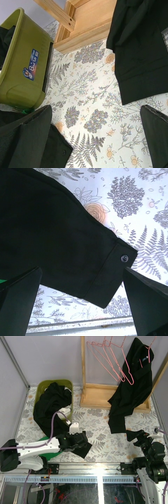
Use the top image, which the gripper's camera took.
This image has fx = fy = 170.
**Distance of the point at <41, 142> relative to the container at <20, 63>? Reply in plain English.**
Measured point to point, the container at <20, 63> and the point at <41, 142> are 0.455 m apart.

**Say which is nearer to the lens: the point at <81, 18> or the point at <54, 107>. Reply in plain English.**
Out of the point at <81, 18> and the point at <54, 107>, closest to the camera is the point at <54, 107>.

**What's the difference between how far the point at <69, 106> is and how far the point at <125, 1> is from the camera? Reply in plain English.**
With the point at <125, 1> set to zero depth, the point at <69, 106> sits at 0.092 m.

